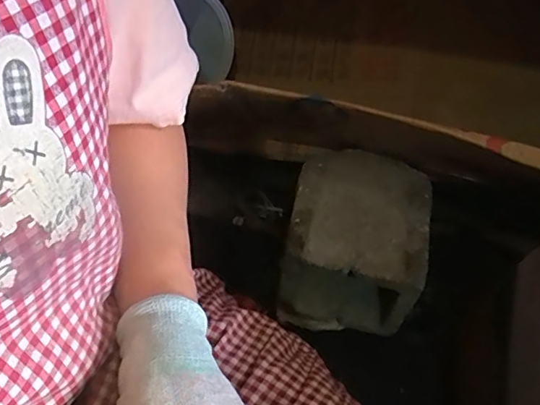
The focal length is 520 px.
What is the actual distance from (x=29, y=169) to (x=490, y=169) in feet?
1.765

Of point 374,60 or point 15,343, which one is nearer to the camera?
point 15,343

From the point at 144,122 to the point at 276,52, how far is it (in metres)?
0.535

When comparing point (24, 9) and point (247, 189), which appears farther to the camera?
point (247, 189)

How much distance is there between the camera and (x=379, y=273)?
2.252 feet

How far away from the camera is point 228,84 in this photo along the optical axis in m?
0.607

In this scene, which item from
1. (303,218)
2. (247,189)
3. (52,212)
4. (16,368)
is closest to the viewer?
(52,212)

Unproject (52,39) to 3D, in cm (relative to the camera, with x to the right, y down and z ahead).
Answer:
(-8.5, -6.4, 19.7)

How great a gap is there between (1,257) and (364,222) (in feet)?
1.891

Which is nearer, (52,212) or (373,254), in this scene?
(52,212)

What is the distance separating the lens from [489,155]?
579 mm

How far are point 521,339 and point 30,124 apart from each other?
0.548m

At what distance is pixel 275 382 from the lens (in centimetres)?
37.2

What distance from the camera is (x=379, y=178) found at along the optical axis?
0.777 meters

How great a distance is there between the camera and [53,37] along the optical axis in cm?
19.7

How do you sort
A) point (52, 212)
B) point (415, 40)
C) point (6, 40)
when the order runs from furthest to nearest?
1. point (415, 40)
2. point (52, 212)
3. point (6, 40)

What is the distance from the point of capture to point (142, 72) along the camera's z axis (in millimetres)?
330

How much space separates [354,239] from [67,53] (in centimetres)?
54.9

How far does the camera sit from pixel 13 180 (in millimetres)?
184

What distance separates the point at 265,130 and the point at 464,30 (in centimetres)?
47.5

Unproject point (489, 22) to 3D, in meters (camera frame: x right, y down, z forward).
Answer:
(0.375, -0.309, 0.906)

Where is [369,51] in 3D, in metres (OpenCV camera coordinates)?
(0.150, -0.229, 0.795)

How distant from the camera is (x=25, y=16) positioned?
0.186 meters
